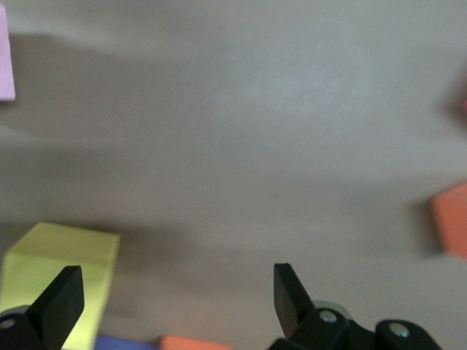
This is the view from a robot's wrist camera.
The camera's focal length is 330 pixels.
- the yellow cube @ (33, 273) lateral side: left
